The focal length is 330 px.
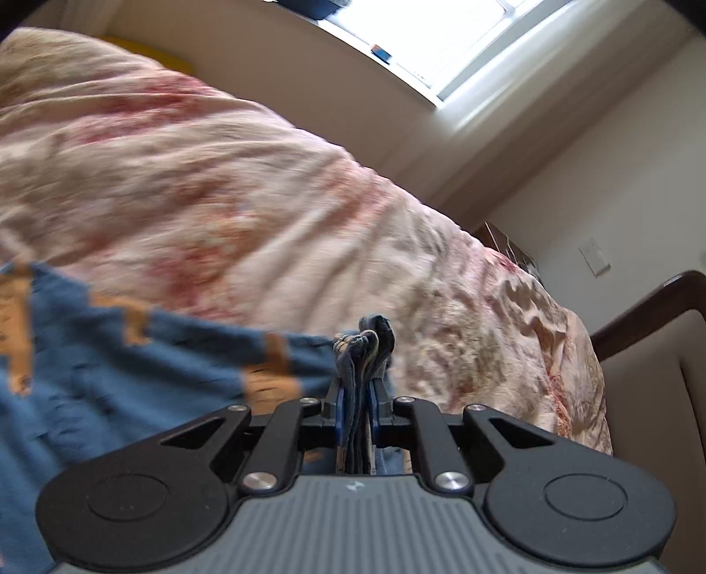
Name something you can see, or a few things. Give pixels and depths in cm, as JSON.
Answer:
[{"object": "pink bedcover", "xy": [221, 177], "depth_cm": 26.3}]

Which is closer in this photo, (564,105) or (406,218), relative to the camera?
(406,218)

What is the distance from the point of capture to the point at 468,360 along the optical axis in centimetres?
38.6

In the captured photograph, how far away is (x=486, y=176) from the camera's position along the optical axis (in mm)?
1484

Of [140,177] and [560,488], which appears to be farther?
[140,177]

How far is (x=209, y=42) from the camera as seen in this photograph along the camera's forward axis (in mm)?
970

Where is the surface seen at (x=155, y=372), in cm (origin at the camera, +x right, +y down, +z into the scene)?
(-12.4, 4.0, 17.3)

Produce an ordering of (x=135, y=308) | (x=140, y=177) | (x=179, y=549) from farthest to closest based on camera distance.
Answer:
(x=140, y=177) > (x=135, y=308) > (x=179, y=549)

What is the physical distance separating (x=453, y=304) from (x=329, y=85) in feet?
4.294

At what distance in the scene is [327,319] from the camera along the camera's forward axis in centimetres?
28.8

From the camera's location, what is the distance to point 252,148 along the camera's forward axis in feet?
0.983

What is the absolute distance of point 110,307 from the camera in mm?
169

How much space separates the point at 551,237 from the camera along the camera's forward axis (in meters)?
1.313

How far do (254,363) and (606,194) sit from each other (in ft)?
5.136

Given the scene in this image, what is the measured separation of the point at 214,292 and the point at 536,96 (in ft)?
5.336

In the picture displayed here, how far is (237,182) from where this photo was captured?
272mm

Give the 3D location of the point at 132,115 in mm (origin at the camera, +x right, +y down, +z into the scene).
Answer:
(-219, -188, 224)

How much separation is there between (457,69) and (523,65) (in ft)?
2.544
